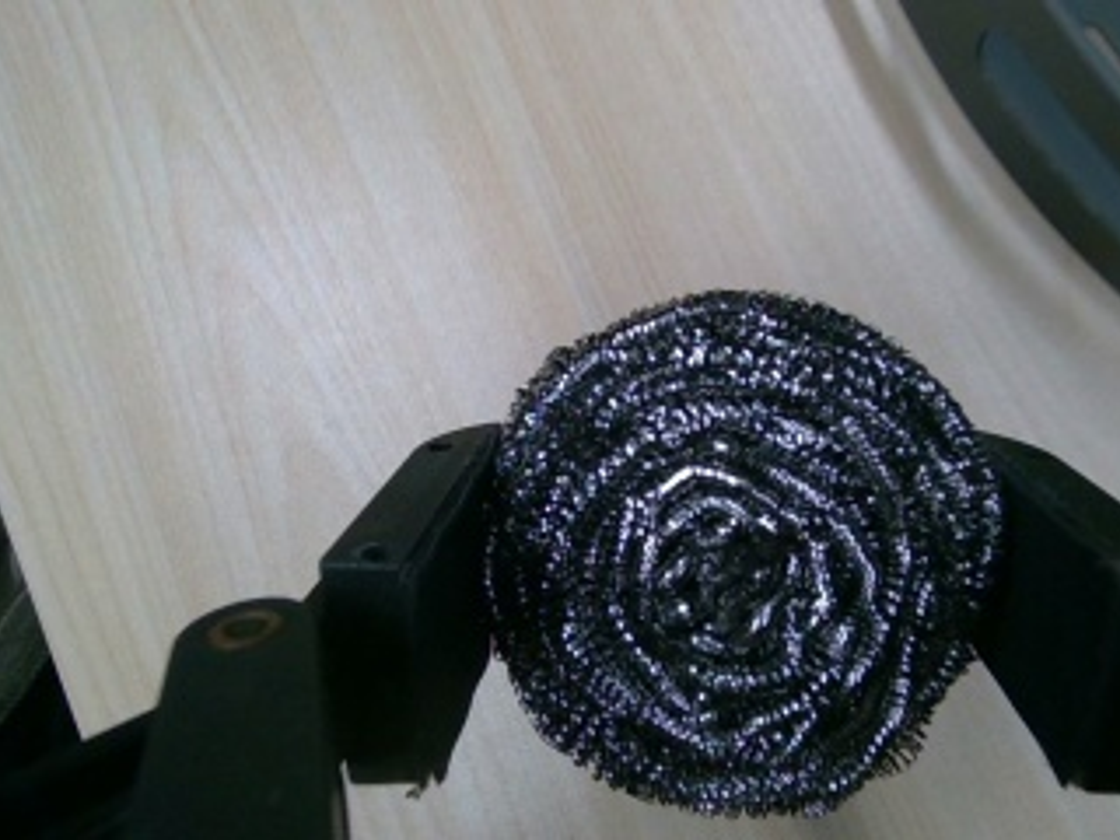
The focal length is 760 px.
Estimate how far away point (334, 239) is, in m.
0.17
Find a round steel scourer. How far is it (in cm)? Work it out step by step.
Location: (747, 523)
Edge pixels: (500, 493), (972, 611)
Apparent size = √((972 − 500)² + (611 − 493)²) = 487 px
True size ≈ 4.7 cm
Depth = focal length × true size ÷ apparent size = 760 × 4.7 ÷ 487 = 7.3 cm
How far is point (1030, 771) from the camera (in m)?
0.16
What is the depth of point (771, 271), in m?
0.17
